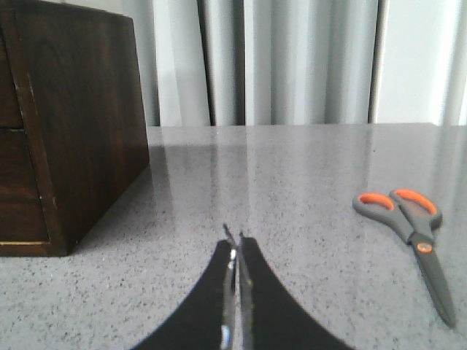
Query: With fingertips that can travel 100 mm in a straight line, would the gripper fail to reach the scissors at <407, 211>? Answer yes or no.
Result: yes
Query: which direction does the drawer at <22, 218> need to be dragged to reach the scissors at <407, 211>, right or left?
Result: right
